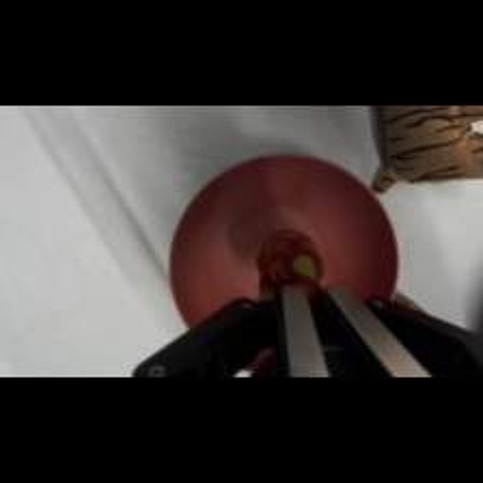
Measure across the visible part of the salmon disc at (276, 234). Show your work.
Actual size: about 16.3 cm
Edges: (172, 249), (387, 218)
Size in pixels = sqrt((387 - 172)^2 + (249 - 218)^2) = 217 px
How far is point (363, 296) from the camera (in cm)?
22.4
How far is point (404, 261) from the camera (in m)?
0.258
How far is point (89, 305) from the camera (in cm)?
26.6
